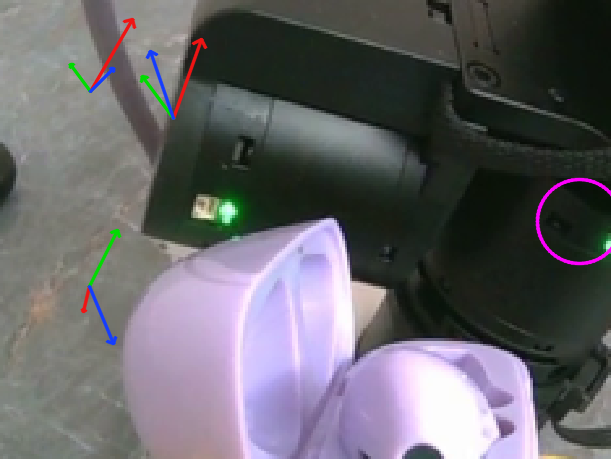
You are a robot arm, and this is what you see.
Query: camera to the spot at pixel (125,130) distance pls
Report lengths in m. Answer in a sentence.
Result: From the viewpoint of this photo, the spot at pixel (125,130) is 0.467 meters away.
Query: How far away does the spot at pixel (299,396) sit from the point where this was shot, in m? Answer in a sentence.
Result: Looking through the camera, the spot at pixel (299,396) is about 0.081 meters away.
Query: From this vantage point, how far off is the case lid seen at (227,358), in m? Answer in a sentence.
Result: By my estimate, the case lid seen at (227,358) is 0.064 meters from the camera.
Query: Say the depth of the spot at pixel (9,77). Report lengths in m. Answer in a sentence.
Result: The range from the camera to the spot at pixel (9,77) is 0.482 meters.
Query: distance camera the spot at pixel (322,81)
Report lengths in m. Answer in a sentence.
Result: The distance from the camera to the spot at pixel (322,81) is 0.158 meters.
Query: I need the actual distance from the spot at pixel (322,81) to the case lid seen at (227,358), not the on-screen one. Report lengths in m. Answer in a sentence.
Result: The spot at pixel (322,81) and the case lid seen at (227,358) are 0.102 meters apart.
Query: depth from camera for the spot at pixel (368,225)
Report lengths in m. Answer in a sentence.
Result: Measured from the camera, the spot at pixel (368,225) is 0.173 meters away.
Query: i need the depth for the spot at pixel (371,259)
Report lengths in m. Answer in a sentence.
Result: The distance between the camera and the spot at pixel (371,259) comes out to 0.180 meters.
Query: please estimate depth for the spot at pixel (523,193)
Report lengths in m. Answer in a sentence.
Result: In this image, the depth of the spot at pixel (523,193) is roughly 0.178 meters.
